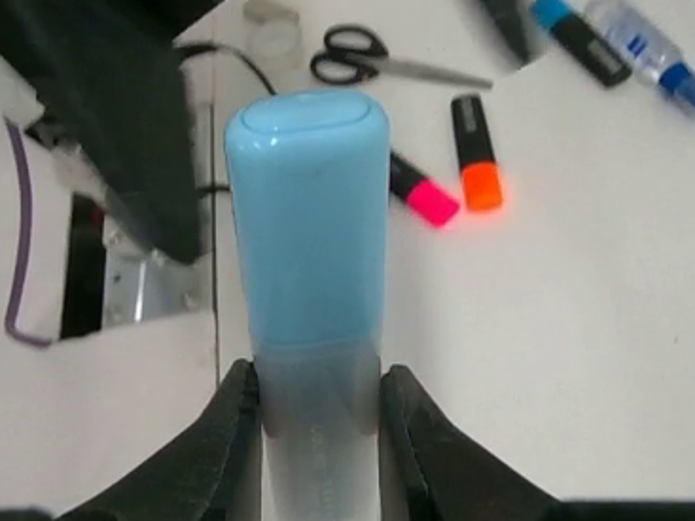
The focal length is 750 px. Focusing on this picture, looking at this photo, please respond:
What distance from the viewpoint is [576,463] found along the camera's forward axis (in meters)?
0.452

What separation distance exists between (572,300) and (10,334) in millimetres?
422

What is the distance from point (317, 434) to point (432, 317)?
15.08 inches

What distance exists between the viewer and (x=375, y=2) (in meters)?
0.671

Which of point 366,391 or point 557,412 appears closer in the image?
point 366,391

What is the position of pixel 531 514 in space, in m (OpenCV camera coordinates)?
(0.018, 0.025, 0.074)

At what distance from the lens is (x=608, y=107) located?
571 mm

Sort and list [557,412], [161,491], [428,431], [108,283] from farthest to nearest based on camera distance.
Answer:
1. [108,283]
2. [557,412]
3. [428,431]
4. [161,491]

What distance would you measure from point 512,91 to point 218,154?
0.801 ft

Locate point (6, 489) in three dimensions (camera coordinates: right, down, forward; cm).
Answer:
(-24.0, 16.1, 51.6)

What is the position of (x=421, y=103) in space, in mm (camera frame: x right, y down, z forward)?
(60, -127, 607)

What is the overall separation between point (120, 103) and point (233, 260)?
41.3 cm

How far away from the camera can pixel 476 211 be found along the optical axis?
0.547 metres

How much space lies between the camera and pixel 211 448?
0.098 metres

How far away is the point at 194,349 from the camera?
53.8cm

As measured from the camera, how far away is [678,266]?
1.640ft

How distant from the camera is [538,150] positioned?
22.22 inches

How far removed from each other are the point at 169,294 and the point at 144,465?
18.90 inches

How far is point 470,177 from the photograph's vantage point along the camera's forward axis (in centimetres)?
54.9

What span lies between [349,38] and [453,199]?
0.639ft

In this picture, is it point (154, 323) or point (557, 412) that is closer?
point (557, 412)

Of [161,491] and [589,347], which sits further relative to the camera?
[589,347]

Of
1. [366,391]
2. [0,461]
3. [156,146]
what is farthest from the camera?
[0,461]
